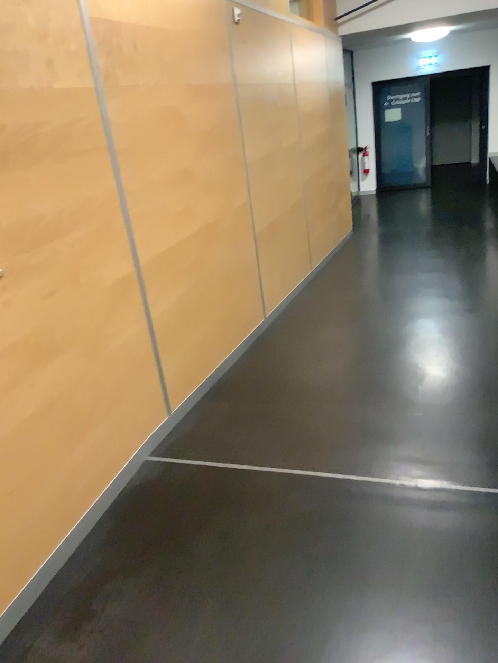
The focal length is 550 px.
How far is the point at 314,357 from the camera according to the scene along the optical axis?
345cm

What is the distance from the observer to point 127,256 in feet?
7.77

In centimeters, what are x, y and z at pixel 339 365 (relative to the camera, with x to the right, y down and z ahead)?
(55, 24, 329)

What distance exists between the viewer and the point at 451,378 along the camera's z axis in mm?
2953

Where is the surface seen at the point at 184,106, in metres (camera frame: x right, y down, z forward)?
(-0.33, -1.14, 2.88)

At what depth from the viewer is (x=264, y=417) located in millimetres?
2752

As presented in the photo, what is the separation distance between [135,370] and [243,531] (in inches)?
33.6

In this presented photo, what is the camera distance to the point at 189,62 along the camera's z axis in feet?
9.62

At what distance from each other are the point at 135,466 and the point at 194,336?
85 cm

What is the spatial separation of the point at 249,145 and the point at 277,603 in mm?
3063

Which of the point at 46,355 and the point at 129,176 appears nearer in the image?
the point at 46,355

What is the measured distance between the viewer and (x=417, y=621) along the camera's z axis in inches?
60.9

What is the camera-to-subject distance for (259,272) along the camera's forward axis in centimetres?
409

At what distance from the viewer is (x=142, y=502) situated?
2.21 m

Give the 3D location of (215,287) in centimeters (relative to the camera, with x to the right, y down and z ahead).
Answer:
(-19, -22, 330)

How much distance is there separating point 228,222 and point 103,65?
1436 mm

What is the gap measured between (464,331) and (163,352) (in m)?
2.07

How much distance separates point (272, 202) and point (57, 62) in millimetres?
2602

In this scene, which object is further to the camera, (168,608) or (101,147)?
(101,147)

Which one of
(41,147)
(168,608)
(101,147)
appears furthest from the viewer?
(101,147)

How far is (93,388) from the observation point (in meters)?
2.14

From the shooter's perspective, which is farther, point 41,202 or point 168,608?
point 41,202

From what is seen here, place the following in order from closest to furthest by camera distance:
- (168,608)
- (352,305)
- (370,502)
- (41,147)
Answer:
(168,608), (41,147), (370,502), (352,305)
